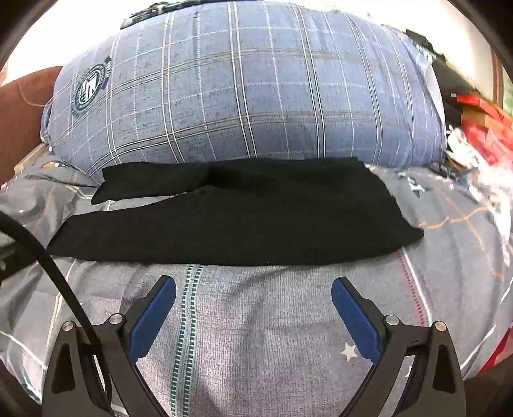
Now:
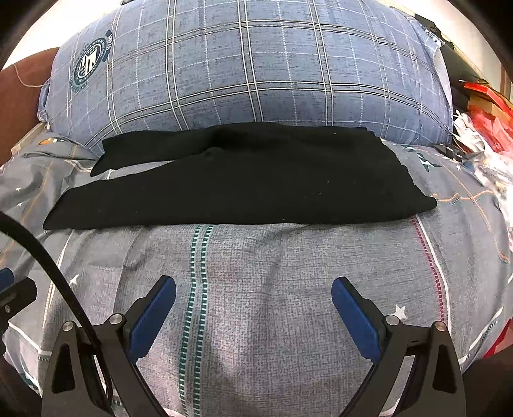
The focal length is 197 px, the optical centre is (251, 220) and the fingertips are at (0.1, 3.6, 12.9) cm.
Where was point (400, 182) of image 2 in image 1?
[388, 215]
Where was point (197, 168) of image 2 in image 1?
[191, 207]
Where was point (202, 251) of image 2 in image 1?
[192, 292]
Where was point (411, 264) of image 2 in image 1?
[392, 298]
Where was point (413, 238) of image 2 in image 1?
[396, 271]
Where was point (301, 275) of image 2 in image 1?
[281, 313]
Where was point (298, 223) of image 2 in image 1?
[280, 265]
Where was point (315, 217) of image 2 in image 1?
[299, 258]
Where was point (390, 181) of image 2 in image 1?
[377, 214]
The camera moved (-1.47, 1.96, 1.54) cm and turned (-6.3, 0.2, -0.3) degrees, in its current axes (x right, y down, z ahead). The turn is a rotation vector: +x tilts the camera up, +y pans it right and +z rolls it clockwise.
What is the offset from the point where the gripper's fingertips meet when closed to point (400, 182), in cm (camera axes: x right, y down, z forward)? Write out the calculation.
In image 1: (388, 215)
Lens distortion: too large to triangulate
Depth ~ 19.8 cm
Right of the camera ~ 19.3 cm
Down from the camera ~ -4.8 cm
Offset = (right, down, depth) - fingertips = (19.3, -4.8, 19.8) - (0.1, 3.6, 12.9) = (19.2, -8.4, 6.9) cm
Between the fingers? no
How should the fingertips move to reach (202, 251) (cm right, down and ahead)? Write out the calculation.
In image 1: (192, 292)
Lens distortion: too large to triangulate
Depth ~ 16.0 cm
Right of the camera ~ -4.2 cm
Down from the camera ~ 2.7 cm
Offset = (right, down, depth) - fingertips = (-4.2, 2.7, 16.0) - (0.1, 3.6, 12.9) = (-4.3, -0.9, 3.1) cm
Between the fingers? no
